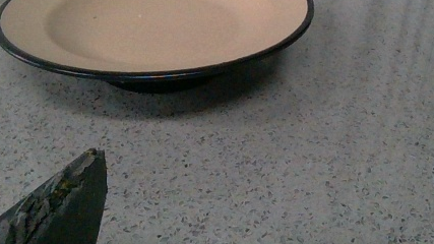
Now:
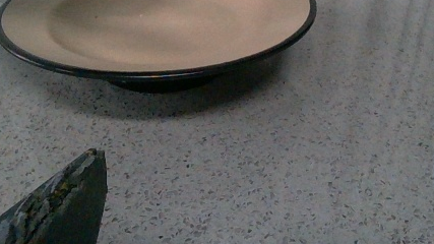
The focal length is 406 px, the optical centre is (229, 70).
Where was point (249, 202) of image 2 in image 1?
[247, 202]
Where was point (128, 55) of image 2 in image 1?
[127, 55]
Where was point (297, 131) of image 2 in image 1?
[294, 131]
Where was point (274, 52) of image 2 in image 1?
[273, 52]
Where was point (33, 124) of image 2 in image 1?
[31, 124]
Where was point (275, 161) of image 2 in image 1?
[273, 160]
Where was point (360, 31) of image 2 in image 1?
[357, 31]
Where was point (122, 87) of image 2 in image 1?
[120, 88]
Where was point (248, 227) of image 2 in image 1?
[246, 226]
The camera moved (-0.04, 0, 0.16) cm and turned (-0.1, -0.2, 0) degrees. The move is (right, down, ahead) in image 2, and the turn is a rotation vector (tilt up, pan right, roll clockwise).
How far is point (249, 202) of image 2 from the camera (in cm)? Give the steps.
Match in image 1: (247, 202)
Lens distortion: small
With the camera's turn undone = (247, 202) rotated by (0.1, 0.2, 0) degrees = (248, 201)
Shift in x = 248 - 249 = -1 px, too small to triangulate
Depth by eye ~ 19.7 cm
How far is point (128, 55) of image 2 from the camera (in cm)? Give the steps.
Match in image 1: (127, 55)
Lens distortion: small
With the camera's turn undone = (127, 55) rotated by (0.1, 0.2, 0) degrees = (128, 54)
Shift in y = 54 - 55 = -1 px, too small to triangulate
Depth by eye ~ 29.7 cm
